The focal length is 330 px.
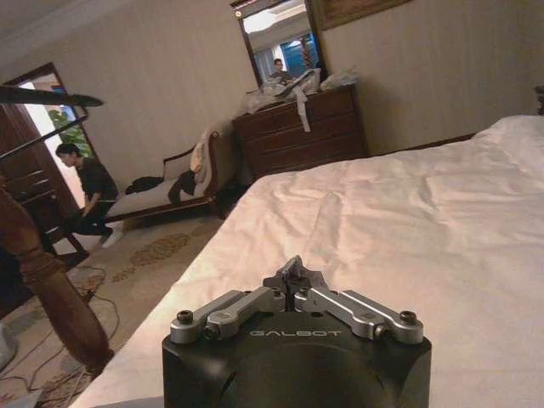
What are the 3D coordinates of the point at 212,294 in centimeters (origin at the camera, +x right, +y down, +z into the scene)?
(-14.1, 22.5, 84.9)

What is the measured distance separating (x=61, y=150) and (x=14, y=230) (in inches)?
123.09

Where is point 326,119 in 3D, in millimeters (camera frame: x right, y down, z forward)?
(530, -787, 3000)

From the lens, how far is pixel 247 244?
1.10 m

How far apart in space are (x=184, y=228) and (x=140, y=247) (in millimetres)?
476

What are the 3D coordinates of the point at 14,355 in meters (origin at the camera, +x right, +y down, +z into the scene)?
(-1.624, 0.958, 2.113)

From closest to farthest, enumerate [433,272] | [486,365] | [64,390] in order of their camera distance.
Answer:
[486,365], [433,272], [64,390]

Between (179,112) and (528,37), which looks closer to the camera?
(528,37)

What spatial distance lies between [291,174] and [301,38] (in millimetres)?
2088

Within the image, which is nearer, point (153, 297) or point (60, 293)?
point (60, 293)

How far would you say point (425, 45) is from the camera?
303.2 cm

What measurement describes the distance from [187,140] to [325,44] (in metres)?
1.88

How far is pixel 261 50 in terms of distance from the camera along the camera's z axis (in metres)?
3.33

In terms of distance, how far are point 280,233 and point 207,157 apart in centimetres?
219.6

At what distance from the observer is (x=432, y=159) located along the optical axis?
137.2 cm

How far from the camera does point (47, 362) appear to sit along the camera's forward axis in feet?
6.40

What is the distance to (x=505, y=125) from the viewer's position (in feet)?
4.41

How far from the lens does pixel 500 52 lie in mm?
2919

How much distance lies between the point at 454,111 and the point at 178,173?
10.087 feet

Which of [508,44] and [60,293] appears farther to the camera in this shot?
[508,44]

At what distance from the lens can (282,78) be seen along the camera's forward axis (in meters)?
3.38

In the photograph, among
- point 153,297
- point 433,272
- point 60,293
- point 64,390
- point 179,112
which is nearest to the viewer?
point 433,272

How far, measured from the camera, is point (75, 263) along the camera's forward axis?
135.20 inches
